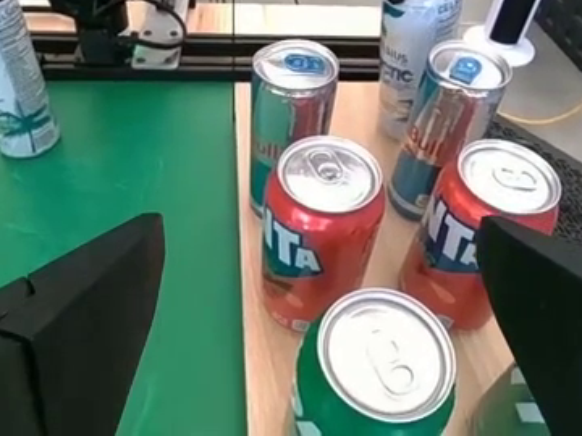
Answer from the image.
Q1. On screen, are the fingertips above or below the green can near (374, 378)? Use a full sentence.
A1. The fingertips appear above the green can near (374, 378) in the shot.

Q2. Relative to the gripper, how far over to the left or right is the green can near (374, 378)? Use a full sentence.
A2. To line the gripper up with the green can near (374, 378), it needs to move 2.7 cm to the right.

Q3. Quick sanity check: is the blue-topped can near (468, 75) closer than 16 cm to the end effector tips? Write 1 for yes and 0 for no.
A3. 0

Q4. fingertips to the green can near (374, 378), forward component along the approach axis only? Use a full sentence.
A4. Depth-wise, along the approach, the green can near (374, 378) lies in front of the fingers by 5.7 cm.

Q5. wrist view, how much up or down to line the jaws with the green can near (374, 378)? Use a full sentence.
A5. Seen from the wrist camera, the green can near (374, 378) sits off the gripper axis vertically, at 9.6 cm down.

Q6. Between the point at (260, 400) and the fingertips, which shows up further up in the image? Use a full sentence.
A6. In the image, the fingertips appear further up.

